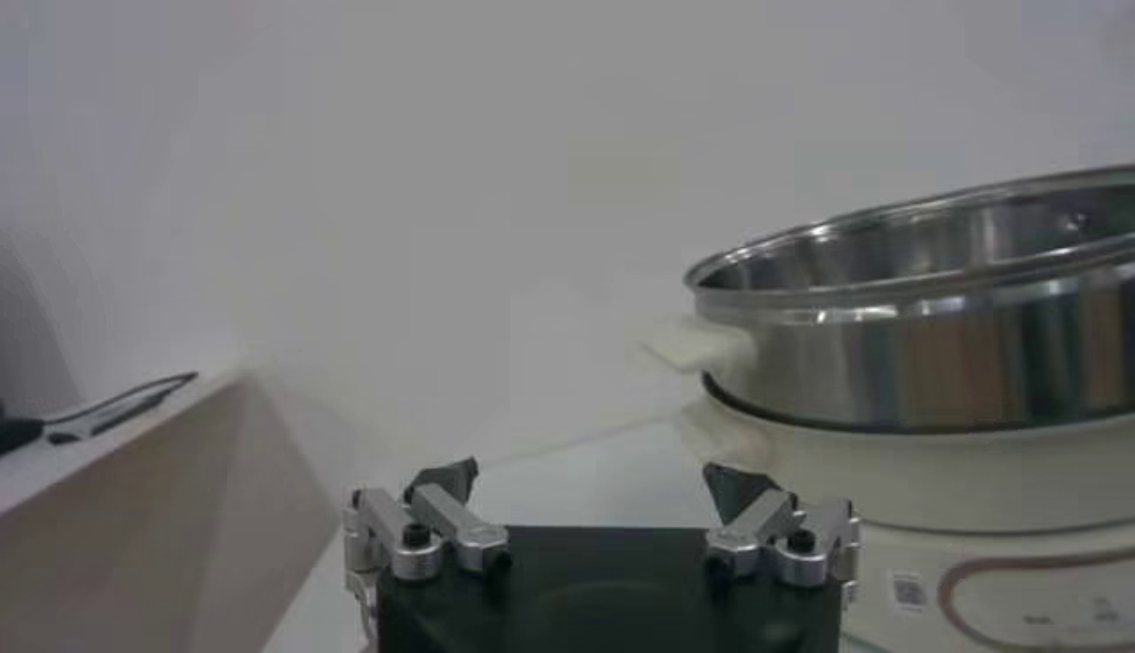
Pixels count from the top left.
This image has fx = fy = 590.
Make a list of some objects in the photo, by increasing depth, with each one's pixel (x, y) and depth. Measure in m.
1. stainless steel steamer pot: [1006, 306], 0.254 m
2. white electric cooker: [958, 369], 0.268 m

